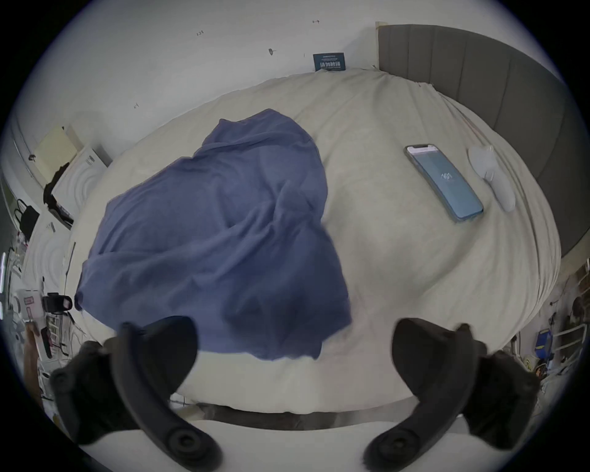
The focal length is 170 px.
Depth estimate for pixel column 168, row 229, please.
24.2 cm
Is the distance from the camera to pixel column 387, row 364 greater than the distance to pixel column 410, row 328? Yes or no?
yes
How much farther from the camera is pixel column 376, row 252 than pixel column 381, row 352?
4.2 cm
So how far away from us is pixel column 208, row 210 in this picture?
25.5 cm
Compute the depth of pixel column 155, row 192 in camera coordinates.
27.4 cm
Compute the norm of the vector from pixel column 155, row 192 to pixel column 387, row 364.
44.2 cm
